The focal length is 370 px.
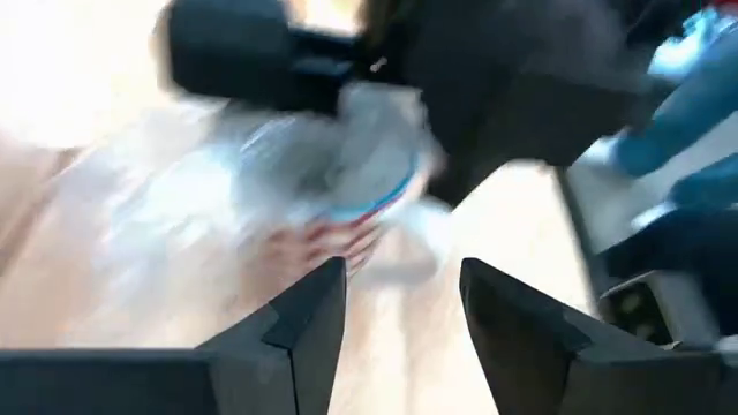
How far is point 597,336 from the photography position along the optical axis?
0.062m

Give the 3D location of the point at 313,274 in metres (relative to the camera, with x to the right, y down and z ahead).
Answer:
(-0.015, 0.016, 0.092)

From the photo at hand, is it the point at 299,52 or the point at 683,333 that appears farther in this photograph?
the point at 683,333

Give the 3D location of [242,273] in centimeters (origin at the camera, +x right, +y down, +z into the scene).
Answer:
(-7.6, 3.7, 21.9)

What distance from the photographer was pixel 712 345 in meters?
0.211

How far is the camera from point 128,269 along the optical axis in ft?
0.689

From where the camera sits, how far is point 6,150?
0.769ft

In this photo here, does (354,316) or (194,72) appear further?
(354,316)

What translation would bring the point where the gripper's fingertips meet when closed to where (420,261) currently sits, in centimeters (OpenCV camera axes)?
(2.3, 1.5, 14.6)

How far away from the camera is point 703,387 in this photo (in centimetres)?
3.8

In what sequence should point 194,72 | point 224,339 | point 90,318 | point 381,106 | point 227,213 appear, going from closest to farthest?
point 224,339 < point 194,72 < point 381,106 < point 90,318 < point 227,213

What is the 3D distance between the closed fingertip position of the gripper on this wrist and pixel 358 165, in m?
0.062

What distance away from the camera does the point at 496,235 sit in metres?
0.283

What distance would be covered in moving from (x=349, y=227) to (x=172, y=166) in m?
0.164

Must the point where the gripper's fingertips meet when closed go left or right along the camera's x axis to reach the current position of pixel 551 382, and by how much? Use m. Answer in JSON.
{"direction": "right", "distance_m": 0.021}

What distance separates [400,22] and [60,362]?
117 millimetres

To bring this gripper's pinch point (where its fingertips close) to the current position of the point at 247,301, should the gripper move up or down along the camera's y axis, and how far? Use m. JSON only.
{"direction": "down", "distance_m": 0.032}

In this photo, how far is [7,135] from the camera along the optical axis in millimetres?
240

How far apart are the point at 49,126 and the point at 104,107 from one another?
0.115 ft

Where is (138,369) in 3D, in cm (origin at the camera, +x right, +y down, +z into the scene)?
(-2.1, 1.5, 3.4)

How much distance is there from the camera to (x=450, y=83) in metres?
0.104

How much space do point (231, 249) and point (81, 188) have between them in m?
0.104

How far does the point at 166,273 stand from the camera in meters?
0.212

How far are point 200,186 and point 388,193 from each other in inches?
5.97

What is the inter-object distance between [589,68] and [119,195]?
258mm

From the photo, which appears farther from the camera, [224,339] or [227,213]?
[227,213]

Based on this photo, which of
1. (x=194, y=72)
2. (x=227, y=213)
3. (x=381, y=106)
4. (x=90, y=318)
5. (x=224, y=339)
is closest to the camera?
(x=224, y=339)
